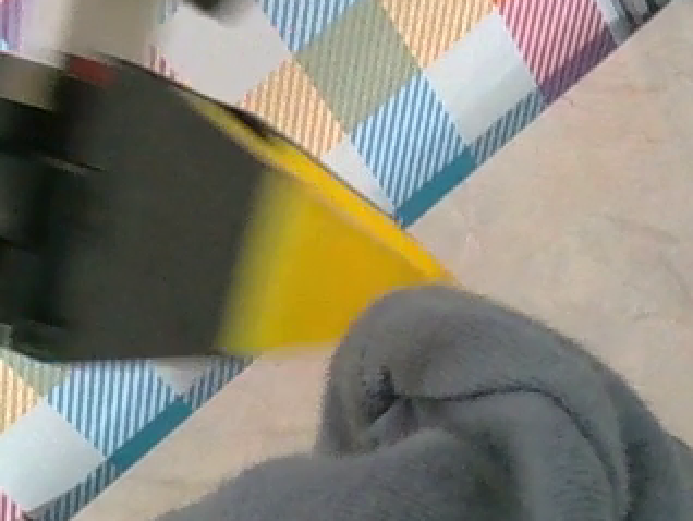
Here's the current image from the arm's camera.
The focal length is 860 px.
Q1. Quick one: depth of the spot at pixel <3, 509>?
A1. That's 28.1 inches.

Q2. Depth ordering question: the spot at pixel <332, 151> in front of the spot at pixel <120, 83> relative to the camera?
A2. No.

Q3. Of the spot at pixel <672, 325> and the spot at pixel <552, 284>, which sits deeper in the scene?
A3. The spot at pixel <552, 284> is farther.

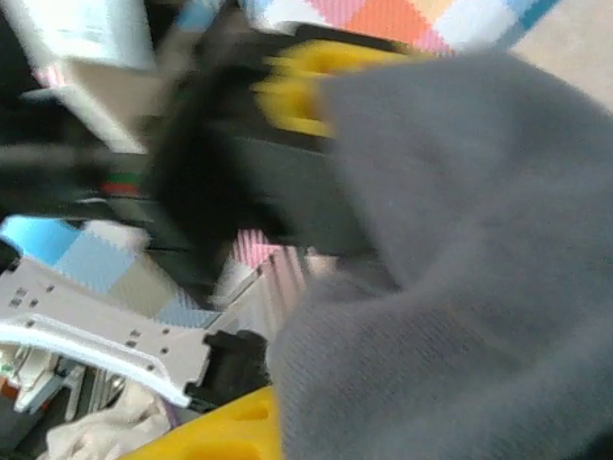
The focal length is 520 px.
Q4. Quick one: depth of the spot at pixel <25, 194>?
A4. That's 7.9 inches.

Q5. Depth ordering question: the spot at pixel <213, 288> in front of the spot at pixel <414, 405> relative to the camera?
A5. No.

Q6. Of the spot at pixel <565, 33> and the spot at pixel <218, 21>, which sits deeper in the scene?
A6. The spot at pixel <565, 33> is farther.

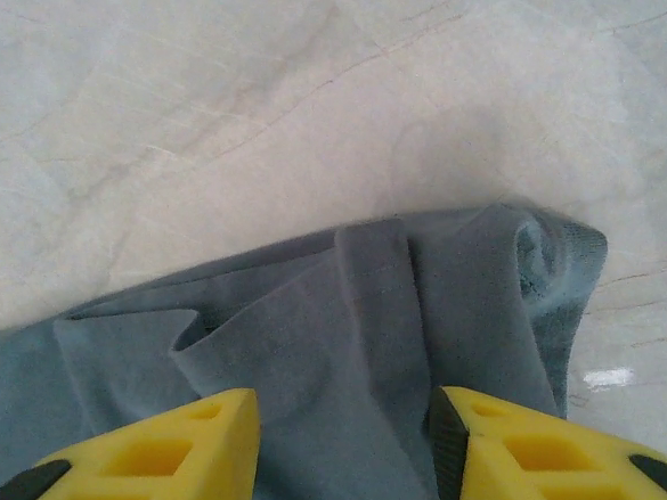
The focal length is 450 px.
Q7. Quick one: depth of the spot at pixel <558, 212>?
A7. That's 6.4 inches.

Q8. Depth ordering question: the spot at pixel <136, 293> in front of the spot at pixel <608, 57> relative to the camera?
A8. No.

Q9. Of the spot at pixel <219, 303> and the spot at pixel <364, 64>, which sits deeper in the scene?
A9. The spot at pixel <219, 303> is farther.

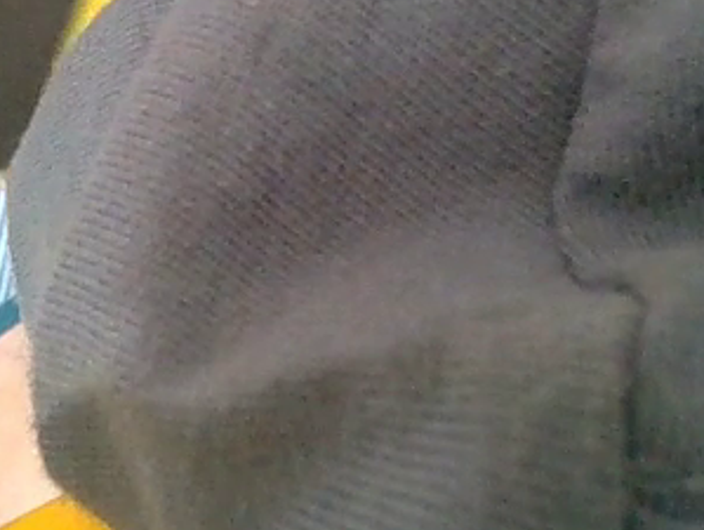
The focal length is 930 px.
Q10. Quick one: depth of the spot at pixel <147, 248>?
A10. That's 2.4 inches.

